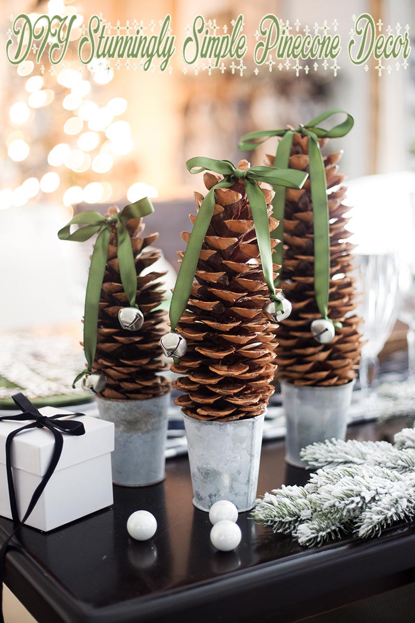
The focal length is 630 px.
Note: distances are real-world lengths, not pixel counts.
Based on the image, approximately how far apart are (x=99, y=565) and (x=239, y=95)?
331 cm

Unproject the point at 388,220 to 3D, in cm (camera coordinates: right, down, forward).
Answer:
(86, -43, 299)

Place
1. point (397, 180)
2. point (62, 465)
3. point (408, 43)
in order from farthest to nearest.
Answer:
point (397, 180), point (408, 43), point (62, 465)

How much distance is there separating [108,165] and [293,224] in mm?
2975

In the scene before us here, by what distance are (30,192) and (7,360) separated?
2.30 m

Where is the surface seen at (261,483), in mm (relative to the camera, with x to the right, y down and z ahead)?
(61, 194, 712)

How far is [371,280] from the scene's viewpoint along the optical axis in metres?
0.94

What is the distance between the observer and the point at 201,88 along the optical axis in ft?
12.2

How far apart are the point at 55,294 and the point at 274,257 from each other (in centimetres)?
231

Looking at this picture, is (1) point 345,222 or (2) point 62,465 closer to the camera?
(2) point 62,465

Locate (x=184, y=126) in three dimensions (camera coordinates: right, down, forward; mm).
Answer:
(-139, -1136, 3859)

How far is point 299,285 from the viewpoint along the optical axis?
757 millimetres

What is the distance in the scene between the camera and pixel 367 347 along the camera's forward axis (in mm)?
980

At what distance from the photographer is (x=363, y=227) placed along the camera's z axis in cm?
298

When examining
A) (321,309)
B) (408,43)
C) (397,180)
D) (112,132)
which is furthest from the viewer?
(112,132)

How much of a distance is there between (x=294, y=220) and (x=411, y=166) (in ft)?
8.30

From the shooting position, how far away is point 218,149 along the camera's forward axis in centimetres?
365

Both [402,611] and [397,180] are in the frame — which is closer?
[402,611]

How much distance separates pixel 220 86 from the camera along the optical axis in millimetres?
3609

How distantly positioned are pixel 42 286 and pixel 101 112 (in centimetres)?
109

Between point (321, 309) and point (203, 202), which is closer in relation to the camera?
point (203, 202)

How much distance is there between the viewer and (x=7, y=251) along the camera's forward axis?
2.92 m

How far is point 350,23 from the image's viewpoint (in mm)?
3145
